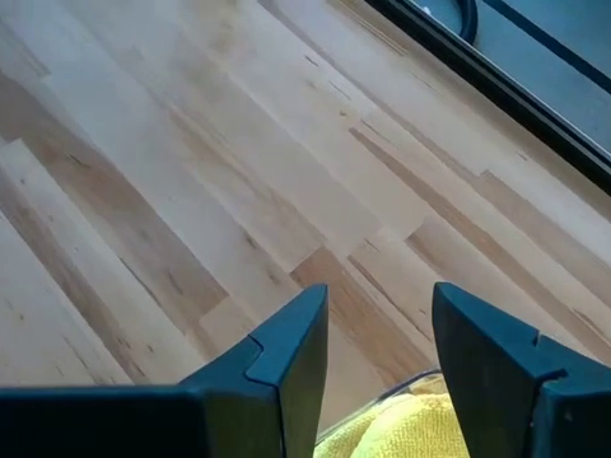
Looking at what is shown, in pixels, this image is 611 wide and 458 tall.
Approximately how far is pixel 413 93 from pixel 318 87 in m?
0.095

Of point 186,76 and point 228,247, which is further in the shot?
point 186,76

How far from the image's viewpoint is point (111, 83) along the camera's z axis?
0.408m

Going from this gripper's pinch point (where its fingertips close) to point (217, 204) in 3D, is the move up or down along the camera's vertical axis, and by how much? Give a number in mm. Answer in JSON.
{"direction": "up", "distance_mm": 40}

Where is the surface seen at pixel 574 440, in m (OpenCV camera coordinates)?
(0.033, 0.026, 0.047)

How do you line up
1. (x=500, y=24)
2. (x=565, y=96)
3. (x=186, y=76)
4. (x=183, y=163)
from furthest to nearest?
(x=500, y=24) → (x=565, y=96) → (x=186, y=76) → (x=183, y=163)

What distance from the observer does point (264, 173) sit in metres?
0.371

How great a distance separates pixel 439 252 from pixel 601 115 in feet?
5.422

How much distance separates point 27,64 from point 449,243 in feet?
1.396

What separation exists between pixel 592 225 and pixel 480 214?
0.352ft

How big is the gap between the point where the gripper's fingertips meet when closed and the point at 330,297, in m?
0.223

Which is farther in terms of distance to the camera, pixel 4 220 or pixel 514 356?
pixel 4 220

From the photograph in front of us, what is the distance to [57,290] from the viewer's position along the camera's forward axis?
0.328 m

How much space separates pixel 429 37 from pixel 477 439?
1.437 ft

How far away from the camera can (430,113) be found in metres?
0.400

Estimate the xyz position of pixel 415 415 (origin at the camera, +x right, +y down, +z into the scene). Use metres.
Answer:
(0.050, 0.084, 0.182)

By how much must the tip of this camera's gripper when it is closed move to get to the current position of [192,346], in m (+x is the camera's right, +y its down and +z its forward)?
(-0.104, 0.068, 0.205)

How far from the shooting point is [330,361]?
0.308 meters

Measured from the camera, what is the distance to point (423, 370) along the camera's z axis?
305 mm

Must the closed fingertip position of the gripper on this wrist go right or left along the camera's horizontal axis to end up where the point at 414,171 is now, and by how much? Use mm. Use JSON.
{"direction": "right", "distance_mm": 79}

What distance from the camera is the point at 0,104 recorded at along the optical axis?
0.395 meters

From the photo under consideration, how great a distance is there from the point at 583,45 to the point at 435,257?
1909 mm

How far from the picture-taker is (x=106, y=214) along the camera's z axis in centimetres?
35.4

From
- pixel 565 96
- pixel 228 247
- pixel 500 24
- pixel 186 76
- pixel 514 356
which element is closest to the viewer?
pixel 514 356

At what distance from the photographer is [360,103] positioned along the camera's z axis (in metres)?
0.404

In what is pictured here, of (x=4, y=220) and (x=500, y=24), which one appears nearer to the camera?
(x=4, y=220)

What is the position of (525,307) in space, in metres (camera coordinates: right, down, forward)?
(0.182, 0.065, 0.324)
